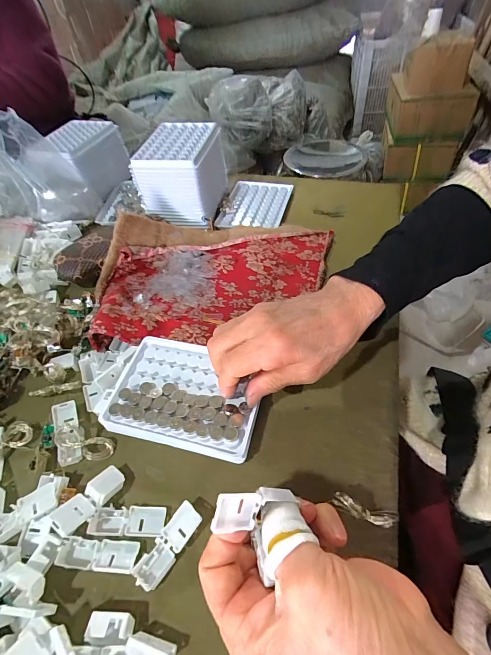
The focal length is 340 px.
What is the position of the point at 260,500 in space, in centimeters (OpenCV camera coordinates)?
(0.9, 9.8, 19.0)

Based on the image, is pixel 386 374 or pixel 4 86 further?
pixel 4 86

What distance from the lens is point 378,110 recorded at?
2.30 m

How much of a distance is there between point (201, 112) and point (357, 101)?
1.35 metres

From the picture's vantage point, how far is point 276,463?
0.901ft

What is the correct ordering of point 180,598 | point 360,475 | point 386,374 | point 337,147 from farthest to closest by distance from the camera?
point 337,147 > point 386,374 > point 360,475 > point 180,598

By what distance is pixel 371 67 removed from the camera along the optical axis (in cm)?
219.6

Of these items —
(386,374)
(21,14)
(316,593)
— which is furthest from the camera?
(21,14)

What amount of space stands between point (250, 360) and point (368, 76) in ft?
8.88

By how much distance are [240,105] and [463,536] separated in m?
1.59

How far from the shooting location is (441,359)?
1.18m

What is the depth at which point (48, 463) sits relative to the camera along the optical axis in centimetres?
28.5

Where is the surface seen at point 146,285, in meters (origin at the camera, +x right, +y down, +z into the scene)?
(-0.121, -0.051, 0.411)

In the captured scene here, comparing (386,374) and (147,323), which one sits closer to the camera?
(386,374)

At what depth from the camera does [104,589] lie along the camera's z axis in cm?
22.9

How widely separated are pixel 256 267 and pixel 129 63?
2.50 metres

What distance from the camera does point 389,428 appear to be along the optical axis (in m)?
0.29

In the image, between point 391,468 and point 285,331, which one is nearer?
point 285,331

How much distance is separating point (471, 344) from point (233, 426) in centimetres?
122.0

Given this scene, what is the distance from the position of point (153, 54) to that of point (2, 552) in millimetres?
2886

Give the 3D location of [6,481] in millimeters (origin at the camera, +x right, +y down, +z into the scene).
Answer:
(-201, 130, 283)

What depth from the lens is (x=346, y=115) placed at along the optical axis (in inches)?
89.87

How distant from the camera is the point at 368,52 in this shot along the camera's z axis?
217.4 centimetres
